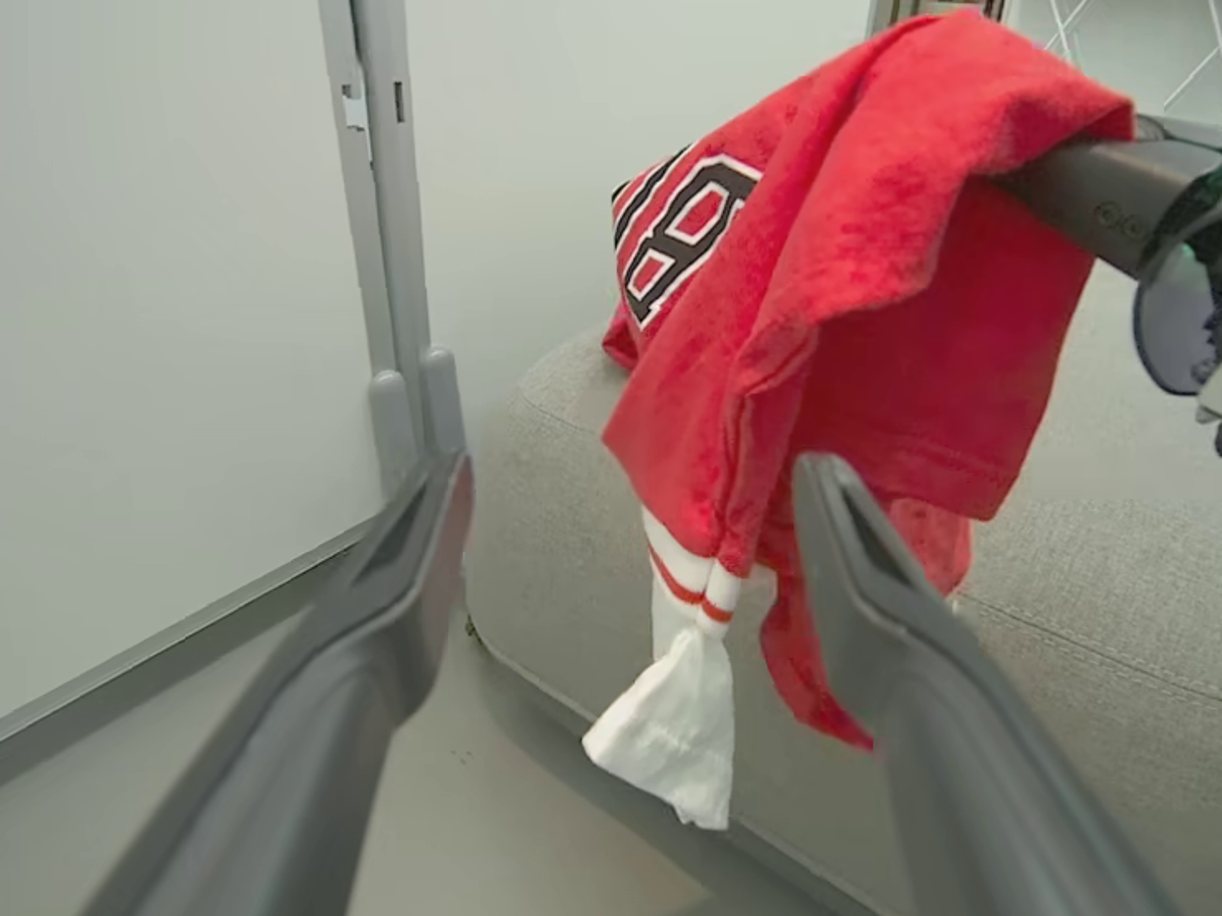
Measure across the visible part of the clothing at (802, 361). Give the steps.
Real size: about 16.6 cm
Edge pixels: (682, 633), (959, 11)
Apparent size = sqrt((959 - 682)^2 + (633 - 11)^2) = 681 px
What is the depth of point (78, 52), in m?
0.517
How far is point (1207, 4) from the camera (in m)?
3.120
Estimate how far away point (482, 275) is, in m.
0.865
